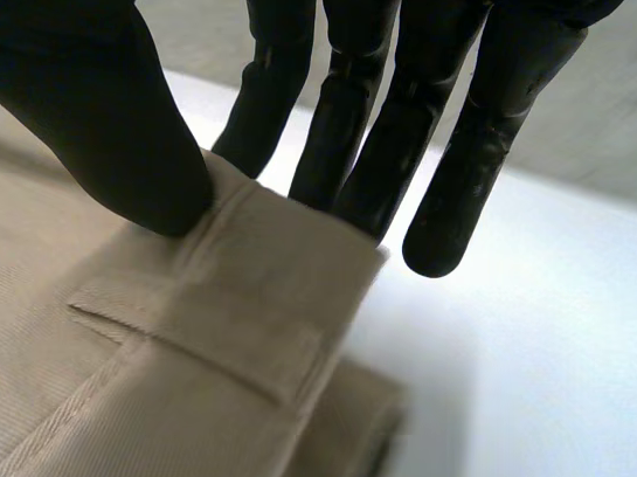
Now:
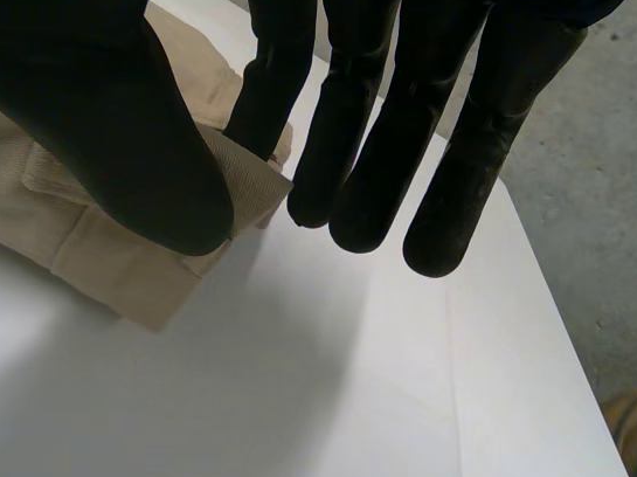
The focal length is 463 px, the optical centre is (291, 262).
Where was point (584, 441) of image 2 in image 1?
out of view
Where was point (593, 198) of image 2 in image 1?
out of view
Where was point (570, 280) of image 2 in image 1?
out of view
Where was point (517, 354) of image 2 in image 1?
out of view
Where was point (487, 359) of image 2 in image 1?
out of view
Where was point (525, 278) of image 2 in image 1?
out of view
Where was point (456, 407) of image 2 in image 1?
out of view
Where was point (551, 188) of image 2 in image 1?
out of view
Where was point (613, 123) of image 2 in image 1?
out of view
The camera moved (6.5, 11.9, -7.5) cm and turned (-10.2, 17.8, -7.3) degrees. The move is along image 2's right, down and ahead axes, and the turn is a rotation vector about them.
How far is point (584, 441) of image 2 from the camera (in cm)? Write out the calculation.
In image 1: out of view, so can't triangulate
Depth by eye: about 28.6 cm
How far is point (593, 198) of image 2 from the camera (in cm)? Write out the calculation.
In image 1: out of view, so can't triangulate
Depth by eye: about 67.2 cm
